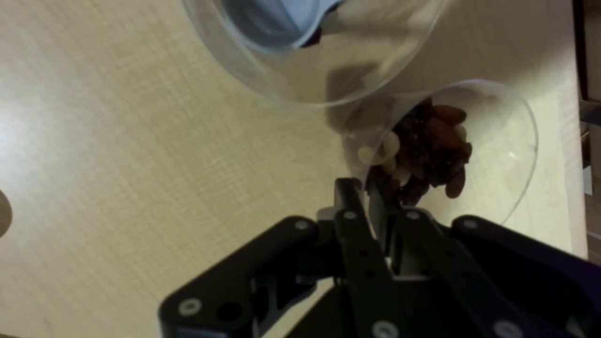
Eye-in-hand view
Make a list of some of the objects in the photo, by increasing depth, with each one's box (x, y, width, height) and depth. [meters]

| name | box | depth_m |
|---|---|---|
| dark raisin | [301, 27, 21, 21] | 0.154 |
| pale cashew nut | [357, 132, 43, 34] | 0.171 |
| brown almond | [425, 118, 40, 31] | 0.176 |
| brown almond | [432, 105, 35, 22] | 0.176 |
| dark raisin | [424, 148, 39, 39] | 0.181 |
| brown almond | [445, 167, 21, 32] | 0.187 |
| dark raisin | [398, 176, 31, 31] | 0.188 |

